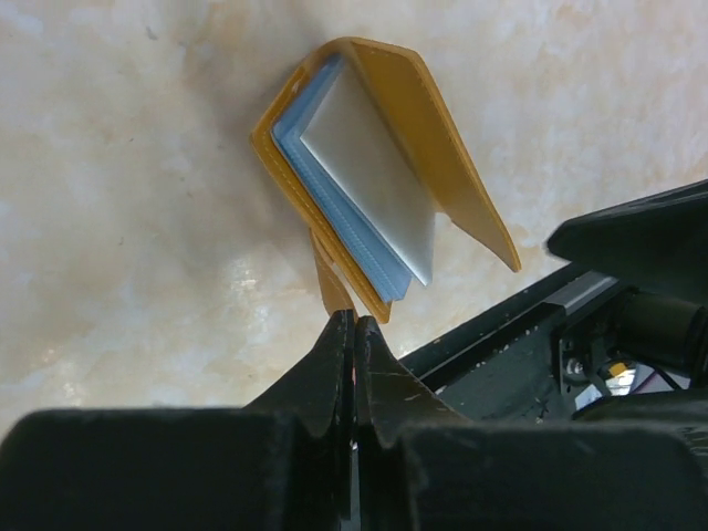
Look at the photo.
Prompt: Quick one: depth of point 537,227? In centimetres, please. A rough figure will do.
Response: Approx. 33 cm

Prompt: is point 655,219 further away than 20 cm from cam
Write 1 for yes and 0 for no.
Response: 0

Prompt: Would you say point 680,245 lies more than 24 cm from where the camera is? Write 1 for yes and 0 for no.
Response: 0

